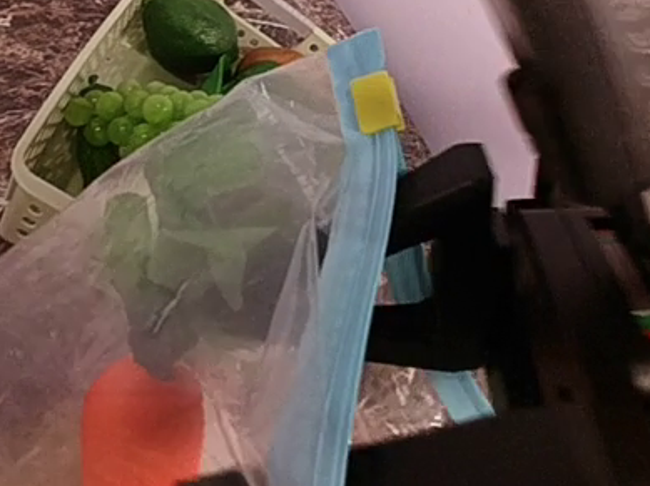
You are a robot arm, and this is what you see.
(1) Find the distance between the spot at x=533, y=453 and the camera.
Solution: 7.6 cm.
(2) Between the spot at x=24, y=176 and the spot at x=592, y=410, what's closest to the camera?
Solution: The spot at x=592, y=410.
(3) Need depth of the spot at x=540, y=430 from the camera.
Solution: 7.8 cm.
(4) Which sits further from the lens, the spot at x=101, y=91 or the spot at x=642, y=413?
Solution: The spot at x=101, y=91.
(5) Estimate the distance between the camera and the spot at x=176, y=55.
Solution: 43.4 cm.
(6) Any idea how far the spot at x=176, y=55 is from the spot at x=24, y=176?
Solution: 22.3 cm.
